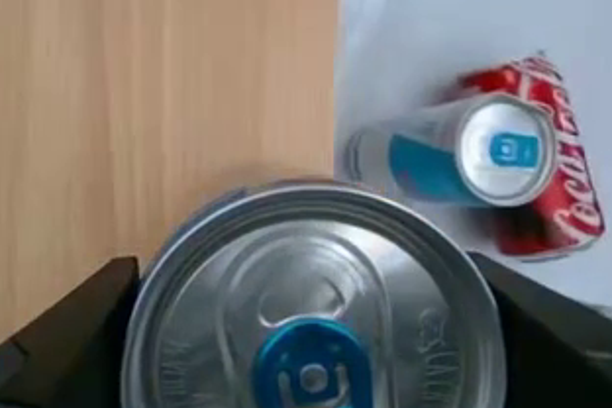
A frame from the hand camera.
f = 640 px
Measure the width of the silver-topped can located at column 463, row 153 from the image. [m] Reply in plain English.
The silver-topped can located at column 463, row 153: about 0.048m.

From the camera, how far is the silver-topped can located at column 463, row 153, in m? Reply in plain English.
0.286m.

